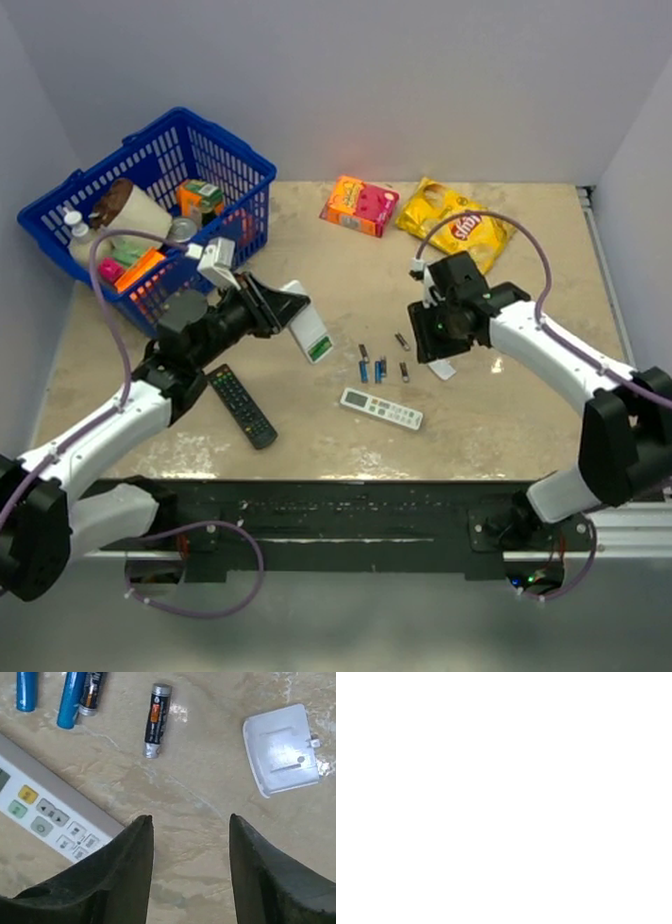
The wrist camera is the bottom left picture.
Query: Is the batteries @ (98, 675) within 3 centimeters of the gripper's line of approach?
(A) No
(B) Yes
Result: A
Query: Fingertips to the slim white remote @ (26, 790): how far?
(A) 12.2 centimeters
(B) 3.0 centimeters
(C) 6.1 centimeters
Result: A
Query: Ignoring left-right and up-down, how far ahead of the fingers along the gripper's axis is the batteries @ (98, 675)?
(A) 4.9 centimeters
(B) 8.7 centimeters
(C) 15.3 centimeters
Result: B
